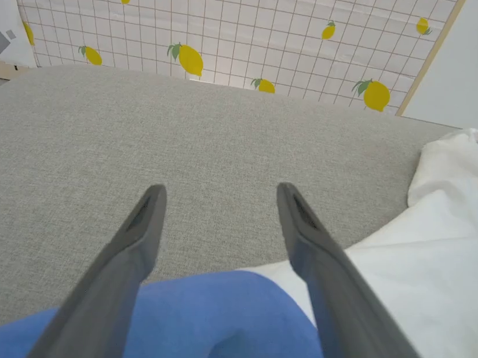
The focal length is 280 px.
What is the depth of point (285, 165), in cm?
27.2
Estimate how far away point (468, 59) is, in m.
0.880
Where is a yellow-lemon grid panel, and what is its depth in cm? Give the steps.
Location: (248, 28)
Edges: (35, 44), (433, 44)
Apparent size = 433 - 35 = 398 px
Real size ≈ 123.1 cm
Distance from the camera = focal length · real size / apparent size = 280 · 123.1 / 398 = 86.6 cm
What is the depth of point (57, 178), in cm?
23.8
